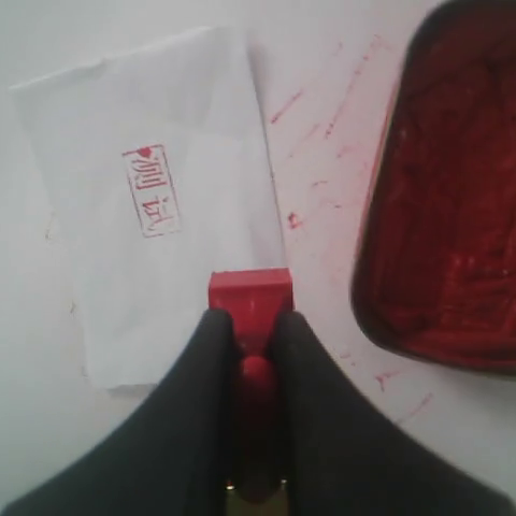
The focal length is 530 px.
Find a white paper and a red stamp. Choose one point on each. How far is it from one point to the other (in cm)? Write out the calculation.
White paper: pixel (157, 217), depth ≈ 23.4 cm
Red stamp: pixel (149, 180), depth ≈ 23.1 cm
Gap in the image plane ≈ 1.7 cm
Depth gap = 23.4 − 23.1 = 0.3 cm
Distance = √(gap in the image plane² + depth gap²) = √(1.7² + 0.3²) = 1.7 cm
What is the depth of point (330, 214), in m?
0.214
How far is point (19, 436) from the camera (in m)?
0.282
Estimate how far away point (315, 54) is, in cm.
20.3
